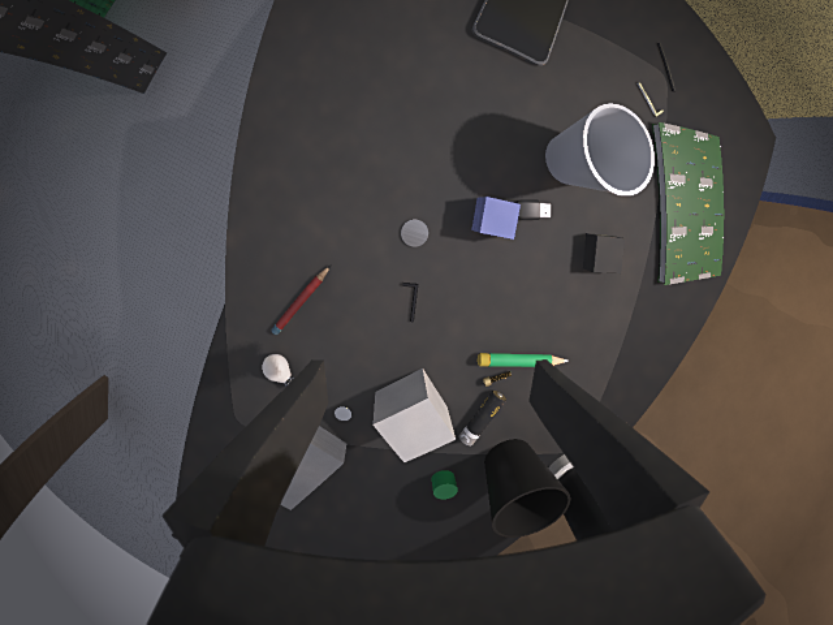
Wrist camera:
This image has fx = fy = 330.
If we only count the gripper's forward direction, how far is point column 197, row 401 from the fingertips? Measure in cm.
15.3 cm
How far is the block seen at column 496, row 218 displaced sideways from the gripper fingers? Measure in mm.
right by 60 mm
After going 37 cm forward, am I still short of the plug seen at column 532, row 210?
nope
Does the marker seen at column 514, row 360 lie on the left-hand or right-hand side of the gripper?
right
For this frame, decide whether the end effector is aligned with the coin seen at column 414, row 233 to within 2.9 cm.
nope
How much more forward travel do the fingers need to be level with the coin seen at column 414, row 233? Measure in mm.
156 mm
